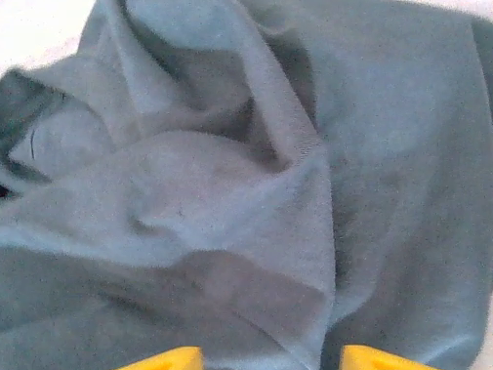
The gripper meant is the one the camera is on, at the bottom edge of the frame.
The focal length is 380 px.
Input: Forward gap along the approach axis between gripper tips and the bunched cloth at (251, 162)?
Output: 0.087m or so.
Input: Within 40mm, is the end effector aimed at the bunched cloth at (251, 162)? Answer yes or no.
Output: yes
